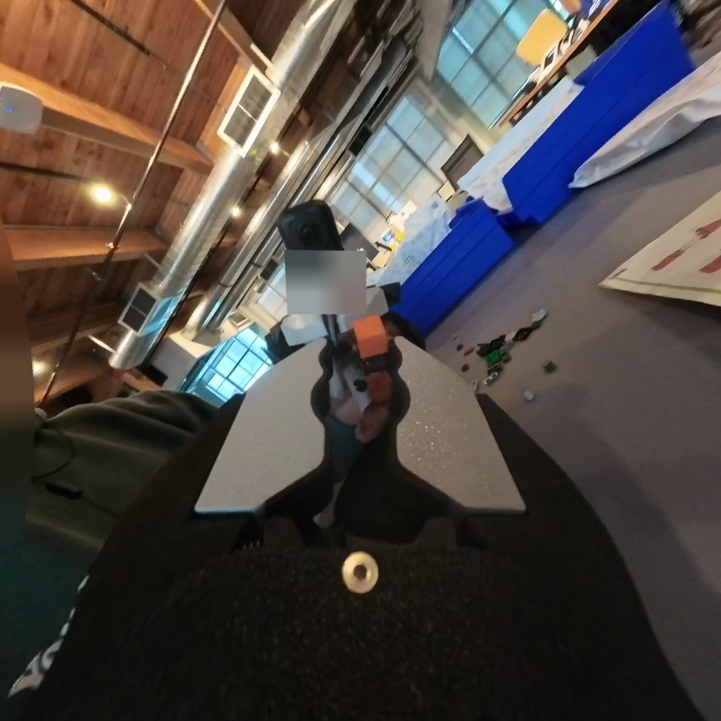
Which one's nearer, the spot at pixel <74, 389> or the spot at pixel <327, 49>? The nearer one is the spot at pixel <327, 49>.
Which one's nearer, the spot at pixel <59, 163> or the spot at pixel <163, 115>? The nearer one is the spot at pixel <59, 163>.
Which one's nearer, the spot at pixel <369, 508> or the spot at pixel <349, 61>? The nearer one is the spot at pixel <369, 508>.
For this image, is the spot at pixel <197, 93> less than 8ft away from the camera? no
The spot at pixel <197, 93> from the spot at pixel <74, 389>, distance (feet)? Around 14.1ft, point to point.
If I drew a straight line from the spot at pixel <163, 115> to the spot at pixel <349, 61>, how long would it be (feet)? Somewhere around 9.3ft.
